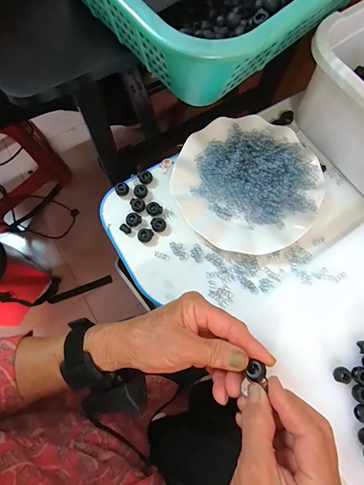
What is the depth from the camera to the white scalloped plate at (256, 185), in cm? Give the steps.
Edge pixels: (169, 185), (324, 185)
Real size across the view ≈ 19.7 cm
Apparent size = 324 - 169 = 155 px
Focal length ≈ 290 px
Depth = focal length · real size / apparent size = 290 · 19.7 / 155 = 36.9 cm
